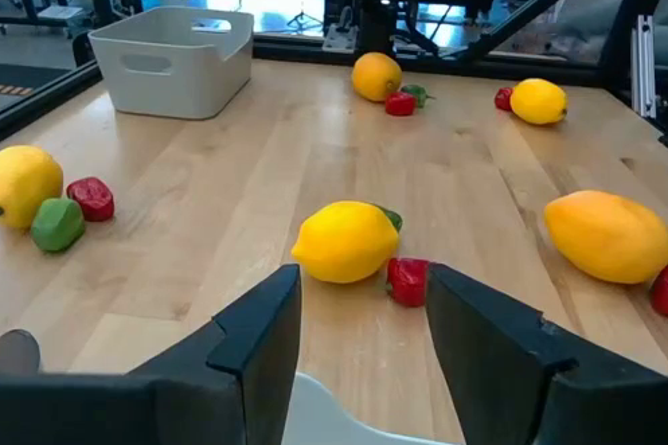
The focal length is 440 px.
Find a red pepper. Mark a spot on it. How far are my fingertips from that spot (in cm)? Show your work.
Where the fingertips would meet: at (365, 292), depth ≈ 11.0 cm
Red pepper: at (89, 191), depth ≈ 32.2 cm
Forward = object depth - fingertip depth = 32.2 - 11.0 = 21.2 cm
Right of the fingertips ≈ -18.5 cm
Down from the fingertips ≈ -3.7 cm
Distance = sqrt(forward^2 + right^2 + down^2) = sqrt(21.2^2 + (-18.5)^2 + (-3.7)^2) = 28.4 cm
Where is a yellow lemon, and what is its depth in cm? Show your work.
Position in the image: (538, 101)
Edges: (538, 79), (538, 124)
Apparent size = 124 - 79 = 45 px
Actual size ≈ 5.3 cm
Depth = focal length * actual size / apparent size = 440 * 5.3 / 45 = 51.8 cm
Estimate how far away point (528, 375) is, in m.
0.062
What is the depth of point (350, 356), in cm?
23.9
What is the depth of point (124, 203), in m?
0.349
